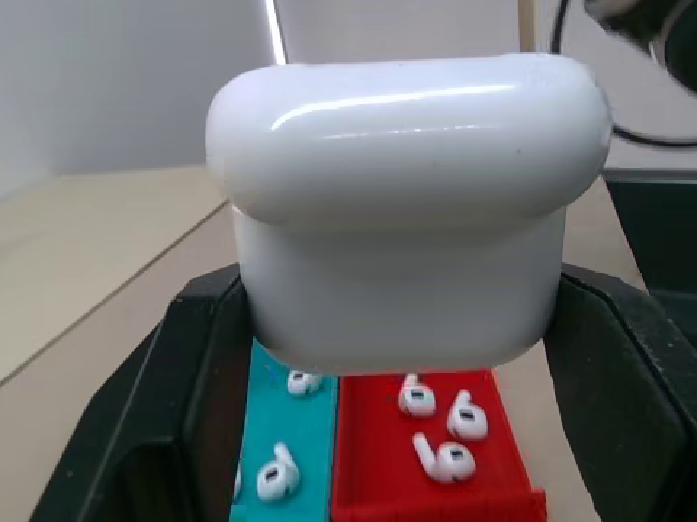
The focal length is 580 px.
Does the gap between the lens and the spot at [673, 19] exceed 0.5 m?
No
0.29 m: is the spot at [506, 516] farther than that from the camera?
No
Where along the depth axis is the spot at [668, 479], counting from the camera? [meters]
0.062 m
Report the depth value at the spot at [552, 210]. [meters]
0.077 m
Is distance camera to the spot at [574, 325] smaller than 0.2 m?
Yes
Please tell me the depth of the spot at [402, 289] as seen from the camera. [meters]
0.085 m
What's the distance between the spot at [402, 289] and the spot at [673, 19]? [meters]
0.235 m
What depth does the camera see the spot at [450, 457] at? [meters]
0.224 m
